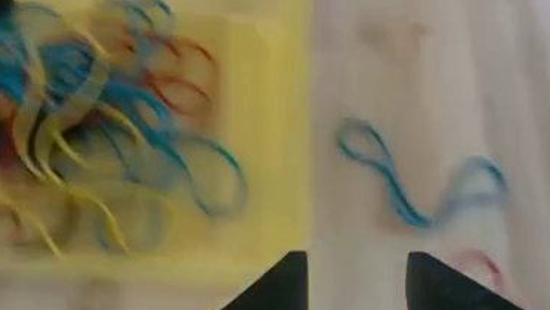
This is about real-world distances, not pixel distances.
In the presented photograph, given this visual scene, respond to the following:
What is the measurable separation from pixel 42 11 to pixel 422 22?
0.811 feet

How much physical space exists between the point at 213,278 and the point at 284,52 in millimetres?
150

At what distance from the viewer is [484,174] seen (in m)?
0.305

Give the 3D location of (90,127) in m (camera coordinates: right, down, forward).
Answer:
(-0.095, -0.014, 0.259)

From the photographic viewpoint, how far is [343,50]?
32.4 cm

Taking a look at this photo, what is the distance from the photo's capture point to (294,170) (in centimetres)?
27.9

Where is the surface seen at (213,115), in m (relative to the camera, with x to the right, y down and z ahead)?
(-0.035, -0.022, 0.283)

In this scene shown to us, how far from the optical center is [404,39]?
1.113 feet

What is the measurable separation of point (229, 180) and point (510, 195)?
18.4 cm

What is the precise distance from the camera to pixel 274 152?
0.282m

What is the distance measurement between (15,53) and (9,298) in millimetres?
116

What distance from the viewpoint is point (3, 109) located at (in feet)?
0.753

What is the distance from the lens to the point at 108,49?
0.284 metres

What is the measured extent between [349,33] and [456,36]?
8.6cm

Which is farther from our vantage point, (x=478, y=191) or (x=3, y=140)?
(x=478, y=191)

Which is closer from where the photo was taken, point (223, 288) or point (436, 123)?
point (223, 288)

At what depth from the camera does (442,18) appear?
1.165 ft

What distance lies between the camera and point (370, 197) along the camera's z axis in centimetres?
28.2

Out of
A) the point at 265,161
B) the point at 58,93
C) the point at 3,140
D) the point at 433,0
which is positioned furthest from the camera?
the point at 433,0

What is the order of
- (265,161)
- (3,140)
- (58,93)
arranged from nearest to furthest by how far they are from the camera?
(3,140)
(58,93)
(265,161)

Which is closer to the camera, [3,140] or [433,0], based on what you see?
[3,140]

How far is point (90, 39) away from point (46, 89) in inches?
2.05

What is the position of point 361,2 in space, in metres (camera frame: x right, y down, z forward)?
(0.062, -0.109, 0.345)
